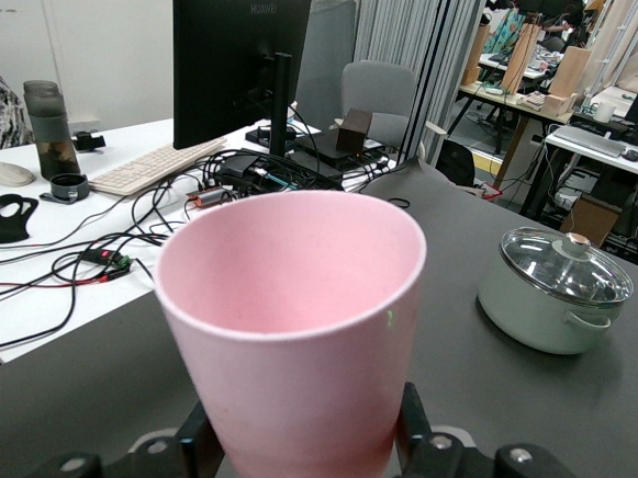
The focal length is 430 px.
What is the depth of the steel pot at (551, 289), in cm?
75.8
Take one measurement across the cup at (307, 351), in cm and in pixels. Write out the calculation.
Physical size ≈ 5.9 cm
Opposite edges: (172, 331), (407, 367)
Size in the image = √((407 - 172)² + (367 - 331)²) = 238 px
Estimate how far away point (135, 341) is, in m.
0.65
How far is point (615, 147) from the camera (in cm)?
205.4
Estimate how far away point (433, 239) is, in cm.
104.3
